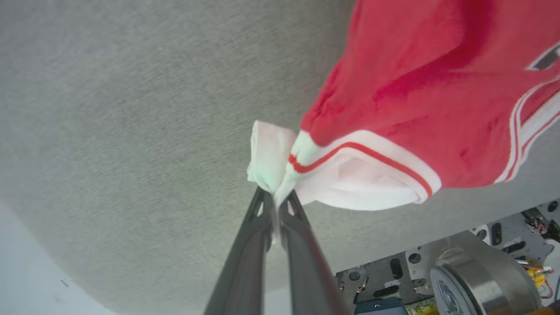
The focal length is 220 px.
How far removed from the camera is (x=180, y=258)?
0.207 meters

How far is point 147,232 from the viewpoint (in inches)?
7.82

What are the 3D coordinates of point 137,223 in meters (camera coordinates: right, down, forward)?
(-0.132, 0.067, 0.196)

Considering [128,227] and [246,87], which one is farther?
[128,227]

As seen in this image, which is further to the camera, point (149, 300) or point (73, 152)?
point (149, 300)

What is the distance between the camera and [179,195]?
0.182 m

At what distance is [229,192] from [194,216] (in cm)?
4.3

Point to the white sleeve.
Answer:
(269, 153)

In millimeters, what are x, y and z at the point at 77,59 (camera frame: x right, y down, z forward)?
(-156, -71, 156)

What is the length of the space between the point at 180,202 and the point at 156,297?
13.7 cm

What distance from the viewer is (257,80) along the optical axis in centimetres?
14.7

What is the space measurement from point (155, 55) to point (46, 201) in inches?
7.87

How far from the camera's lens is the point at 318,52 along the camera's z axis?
0.139 meters

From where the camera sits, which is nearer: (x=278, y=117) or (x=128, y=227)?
(x=278, y=117)

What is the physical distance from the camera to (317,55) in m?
0.140

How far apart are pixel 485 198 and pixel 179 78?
267mm

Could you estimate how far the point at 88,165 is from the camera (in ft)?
0.595

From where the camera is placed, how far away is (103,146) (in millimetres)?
174
